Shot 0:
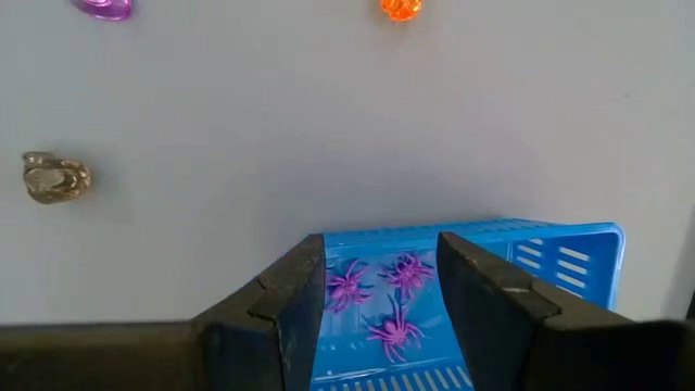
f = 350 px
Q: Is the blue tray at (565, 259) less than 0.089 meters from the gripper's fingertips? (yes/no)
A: No.
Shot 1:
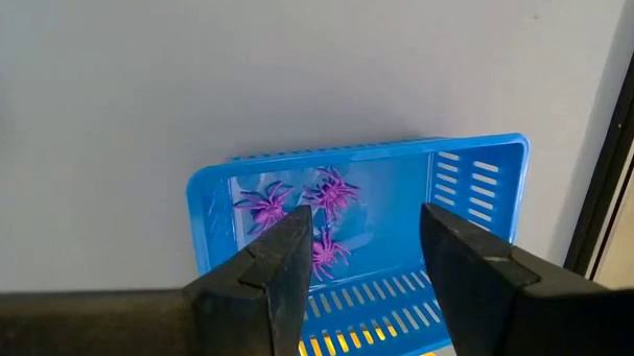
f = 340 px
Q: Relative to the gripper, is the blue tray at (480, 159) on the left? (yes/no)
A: No.
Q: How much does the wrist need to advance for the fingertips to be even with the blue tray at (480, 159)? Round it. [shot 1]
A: About 0.07 meters.
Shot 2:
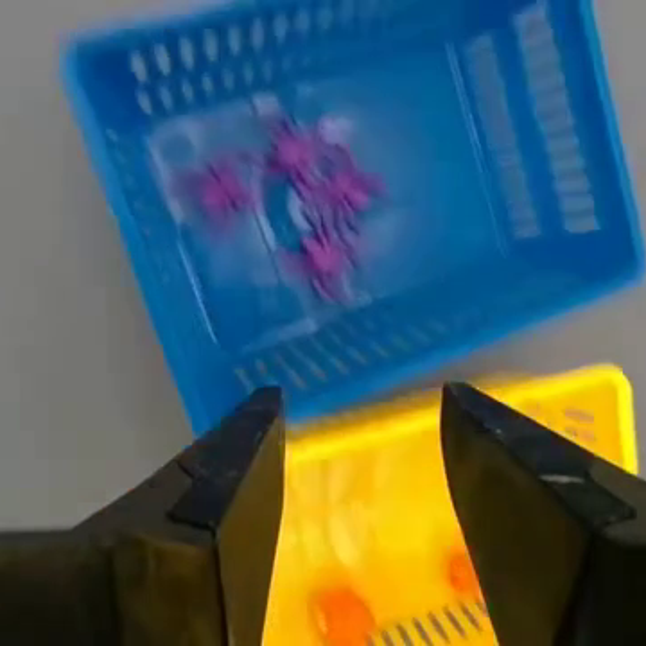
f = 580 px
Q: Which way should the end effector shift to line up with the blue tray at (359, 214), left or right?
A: Hmm, right.
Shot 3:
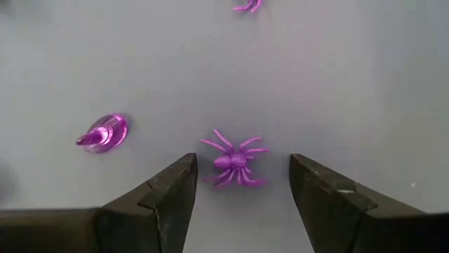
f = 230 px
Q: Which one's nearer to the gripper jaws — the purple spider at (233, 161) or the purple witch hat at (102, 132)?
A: Nearer: the purple spider
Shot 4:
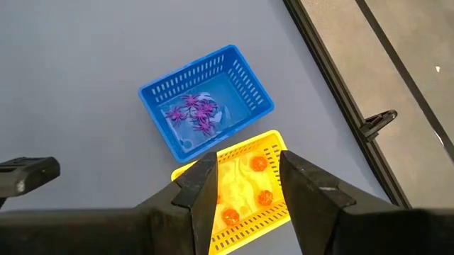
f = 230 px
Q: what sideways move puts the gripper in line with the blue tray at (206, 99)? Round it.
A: About 0.04 meters to the left.
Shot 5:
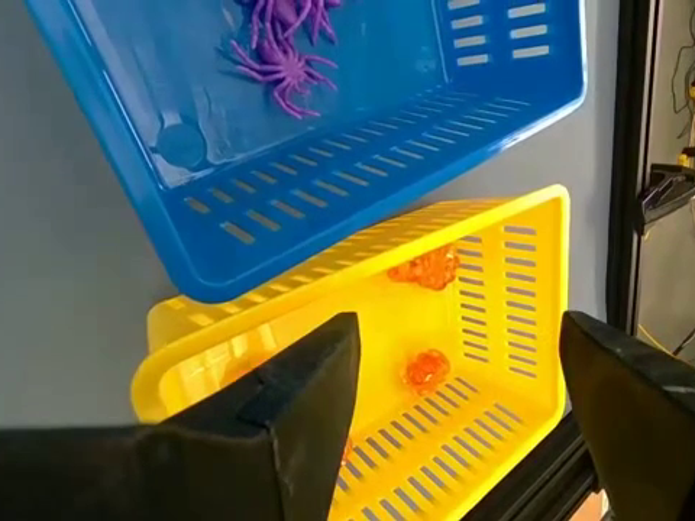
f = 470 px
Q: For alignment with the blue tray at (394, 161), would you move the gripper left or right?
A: Left!
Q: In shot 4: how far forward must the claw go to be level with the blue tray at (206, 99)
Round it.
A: 0.26 meters ahead.
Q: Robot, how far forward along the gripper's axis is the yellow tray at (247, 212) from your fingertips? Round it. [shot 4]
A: 0.17 meters or so.
